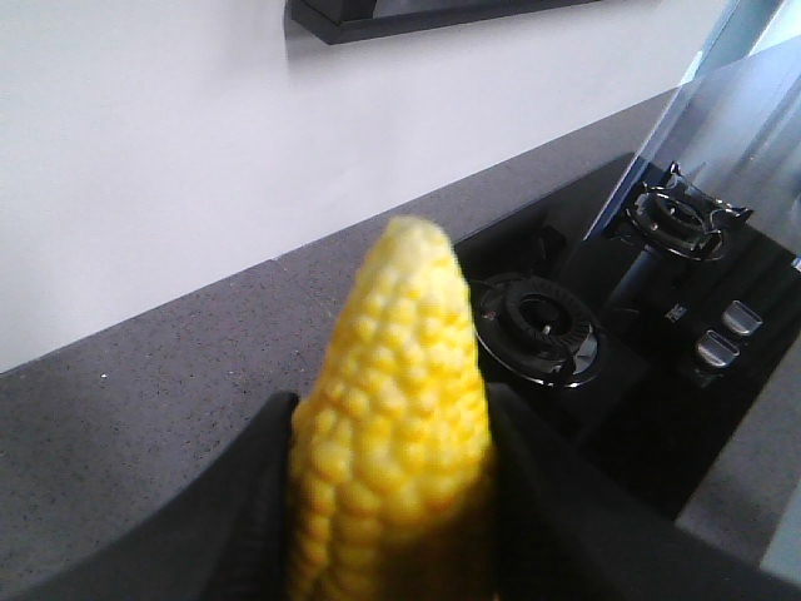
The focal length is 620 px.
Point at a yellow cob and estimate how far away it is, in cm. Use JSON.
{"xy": [391, 457], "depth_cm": 9.2}
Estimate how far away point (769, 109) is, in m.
1.564
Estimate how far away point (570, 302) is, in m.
0.781
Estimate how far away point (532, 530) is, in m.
0.083
